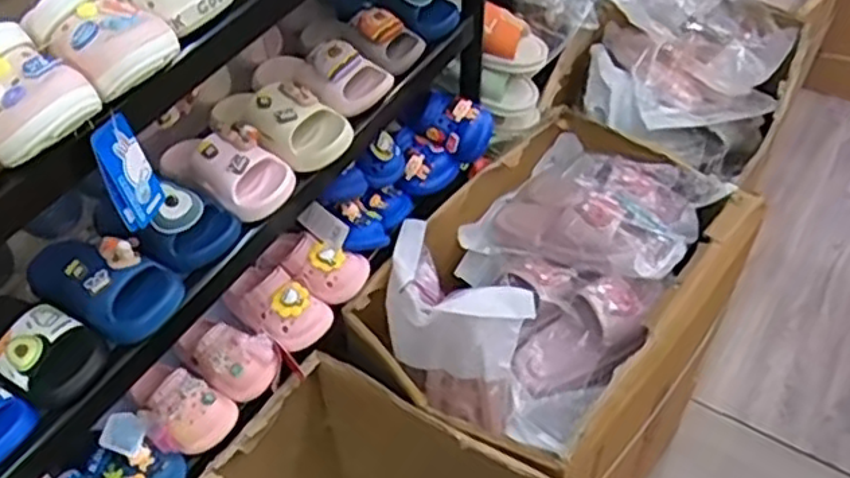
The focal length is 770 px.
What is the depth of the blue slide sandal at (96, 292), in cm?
81.1
